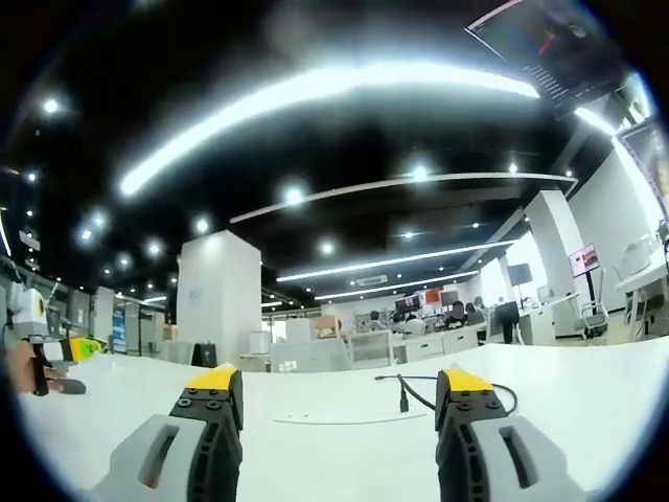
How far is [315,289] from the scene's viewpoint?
5447 mm

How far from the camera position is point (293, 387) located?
0.674 m

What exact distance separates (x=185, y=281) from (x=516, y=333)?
14.490ft

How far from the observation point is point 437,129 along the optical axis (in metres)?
2.036

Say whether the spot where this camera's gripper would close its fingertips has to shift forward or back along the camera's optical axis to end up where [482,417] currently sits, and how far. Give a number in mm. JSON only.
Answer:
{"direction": "back", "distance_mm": 69}

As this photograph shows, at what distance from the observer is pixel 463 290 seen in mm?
5505

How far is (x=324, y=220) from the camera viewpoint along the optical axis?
3.848 meters

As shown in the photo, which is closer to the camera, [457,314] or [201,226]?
[201,226]

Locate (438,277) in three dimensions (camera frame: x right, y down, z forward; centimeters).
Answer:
(269.6, 32.3, 548.8)

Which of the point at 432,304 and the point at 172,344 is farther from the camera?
the point at 432,304

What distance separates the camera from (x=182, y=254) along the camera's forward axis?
296.1cm

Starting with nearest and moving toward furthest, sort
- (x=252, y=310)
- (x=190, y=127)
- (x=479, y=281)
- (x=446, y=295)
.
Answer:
(x=190, y=127) < (x=252, y=310) < (x=446, y=295) < (x=479, y=281)

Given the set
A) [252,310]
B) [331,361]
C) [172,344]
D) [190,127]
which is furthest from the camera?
[252,310]

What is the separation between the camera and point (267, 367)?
3270 millimetres

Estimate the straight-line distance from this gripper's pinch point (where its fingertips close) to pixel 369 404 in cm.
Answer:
40.9

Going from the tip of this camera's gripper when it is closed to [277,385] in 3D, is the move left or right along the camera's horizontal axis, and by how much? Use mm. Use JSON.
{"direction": "left", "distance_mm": 233}

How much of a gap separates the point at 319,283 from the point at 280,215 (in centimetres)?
230.7

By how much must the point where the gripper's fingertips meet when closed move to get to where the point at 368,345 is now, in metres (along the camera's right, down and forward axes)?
(0.301, 0.757, 2.003)

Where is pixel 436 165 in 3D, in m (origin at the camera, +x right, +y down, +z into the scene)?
(1.373, -1.390, 2.636)

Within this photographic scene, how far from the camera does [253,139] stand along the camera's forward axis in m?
2.061

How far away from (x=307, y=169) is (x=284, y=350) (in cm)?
229.2

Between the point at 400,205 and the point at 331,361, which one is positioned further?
the point at 400,205

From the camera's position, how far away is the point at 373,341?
2.131m

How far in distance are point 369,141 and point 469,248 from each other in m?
4.005

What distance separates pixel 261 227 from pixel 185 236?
159.0 cm

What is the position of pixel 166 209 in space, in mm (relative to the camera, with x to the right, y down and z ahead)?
(-2849, -934, 2795)

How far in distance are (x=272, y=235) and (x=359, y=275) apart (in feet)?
7.547
